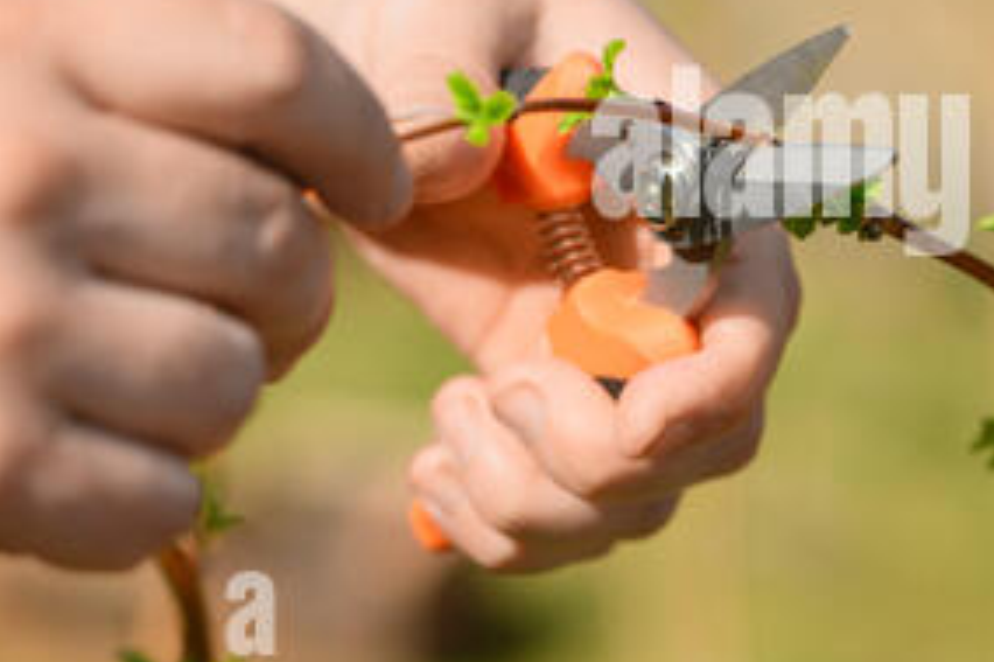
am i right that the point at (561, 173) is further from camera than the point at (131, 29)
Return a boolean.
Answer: True
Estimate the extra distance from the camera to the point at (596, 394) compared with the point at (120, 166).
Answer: About 8.4 centimetres.
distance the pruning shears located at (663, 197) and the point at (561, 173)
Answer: About 5.7 centimetres.
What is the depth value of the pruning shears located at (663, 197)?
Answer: About 57.7 centimetres.
